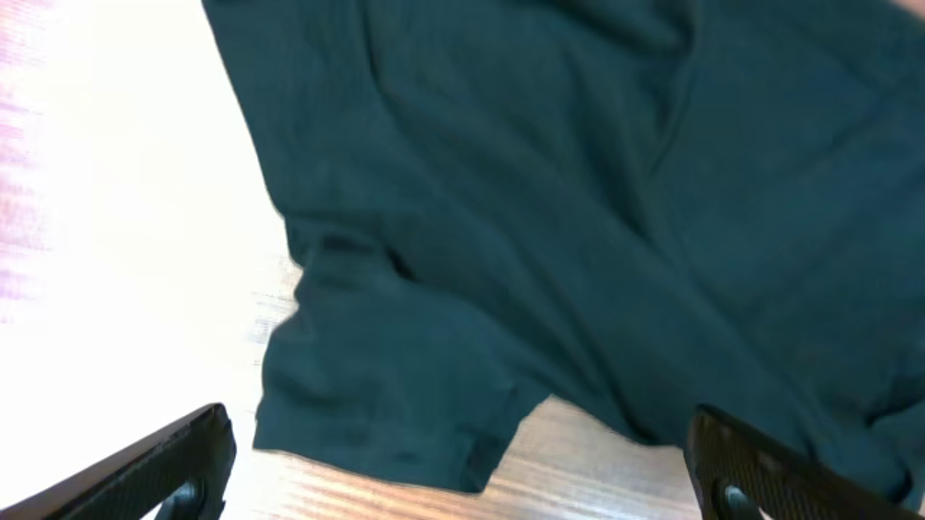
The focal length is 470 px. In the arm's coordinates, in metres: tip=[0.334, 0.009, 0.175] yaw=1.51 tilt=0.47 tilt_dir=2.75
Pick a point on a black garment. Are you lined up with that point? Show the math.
Black garment: pixel (596, 185)
Where the gripper would land: (409, 313)
Offset right in the image ~ 0.118 m
Offset up in the image ~ 0.080 m
Image right, in the arm's axes = (cos(yaw), sin(yaw)) = (cos(1.51), sin(1.51)) = (0.061, 0.998)
Image up, in the arm's axes = (-sin(yaw), cos(yaw)) = (-0.998, 0.061)
Move = offset right * image right + offset up * image up = 0.118 * (0.061, 0.998) + 0.080 * (-0.998, 0.061) = (-0.073, 0.123) m
Goal = tip + move = (0.334, 0.009) + (-0.073, 0.123) = (0.261, 0.132) m
Distance to move = sqrt((-0.073)**2 + 0.123**2) = 0.143 m
Lined up (within 0.02 m)? 0.143 >= 0.02, so no
